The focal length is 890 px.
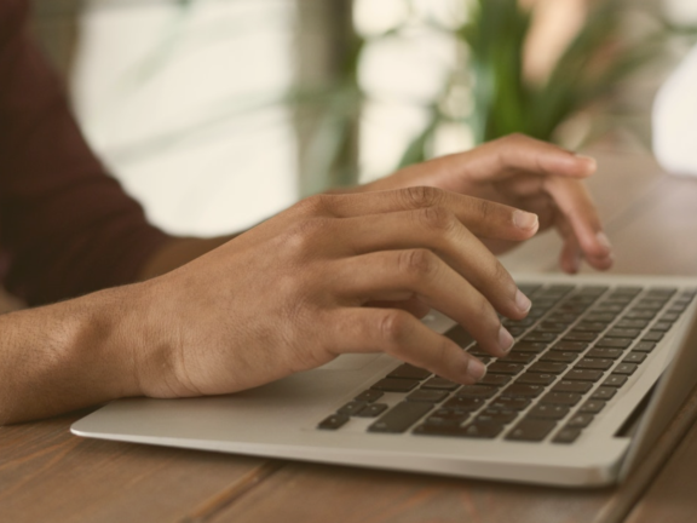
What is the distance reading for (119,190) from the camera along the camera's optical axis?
45.7 inches

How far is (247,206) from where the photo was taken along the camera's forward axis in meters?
2.77

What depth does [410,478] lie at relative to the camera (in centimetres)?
43

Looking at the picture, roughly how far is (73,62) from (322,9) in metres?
1.07

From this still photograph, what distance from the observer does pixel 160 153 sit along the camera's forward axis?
2388 millimetres

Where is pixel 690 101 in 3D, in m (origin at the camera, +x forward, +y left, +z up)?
(1.20, -0.47, 0.22)

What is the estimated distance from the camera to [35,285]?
117 centimetres

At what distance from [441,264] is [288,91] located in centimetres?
206

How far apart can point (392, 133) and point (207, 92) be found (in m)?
0.73

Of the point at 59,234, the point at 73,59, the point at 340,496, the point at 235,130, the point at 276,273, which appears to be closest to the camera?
the point at 340,496

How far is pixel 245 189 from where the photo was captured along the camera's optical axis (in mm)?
2749

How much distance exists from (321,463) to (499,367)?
144 millimetres

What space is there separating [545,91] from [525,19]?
0.20 meters

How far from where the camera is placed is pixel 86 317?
58cm

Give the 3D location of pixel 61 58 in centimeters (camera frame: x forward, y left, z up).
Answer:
(208, 67, 47)

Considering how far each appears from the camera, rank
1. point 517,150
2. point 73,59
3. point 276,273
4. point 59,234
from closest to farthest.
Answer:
point 276,273 < point 517,150 < point 59,234 < point 73,59

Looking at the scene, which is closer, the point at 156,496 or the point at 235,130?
the point at 156,496

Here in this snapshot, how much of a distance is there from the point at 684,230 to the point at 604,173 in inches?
12.8

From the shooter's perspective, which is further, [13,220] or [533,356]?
[13,220]

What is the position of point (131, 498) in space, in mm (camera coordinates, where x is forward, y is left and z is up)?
(440, 107, -116)

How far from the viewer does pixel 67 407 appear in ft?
1.87

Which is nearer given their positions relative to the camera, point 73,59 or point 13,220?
point 13,220

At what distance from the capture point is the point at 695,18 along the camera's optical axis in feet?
8.64
